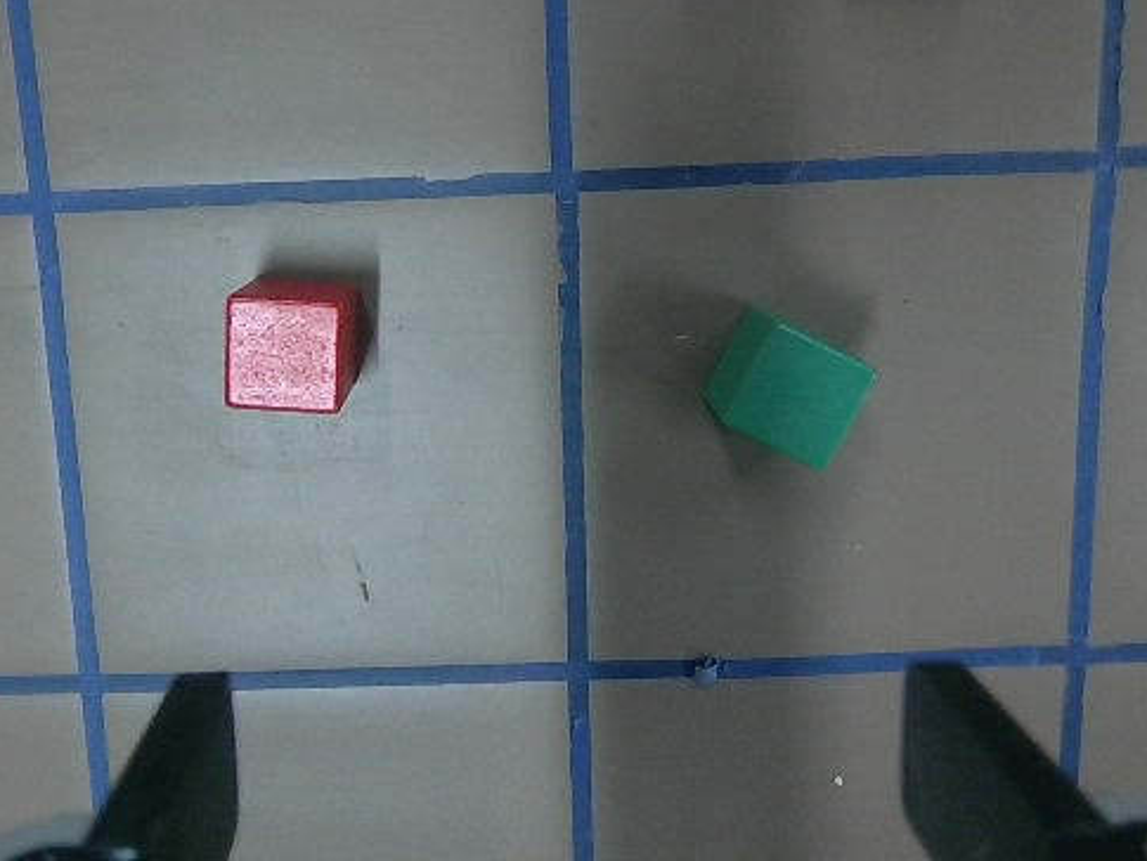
Q: Suppose someone rolled the red block at <296, 334> directly at the green block at <786, 389>. Would it head toward the left or right of the photo?
A: Right.
Q: With x increasing rightward in the image, would sorting the list [the green block at <786, 389>, the red block at <296, 334>] by ascending x leave it unchanged?
A: No.
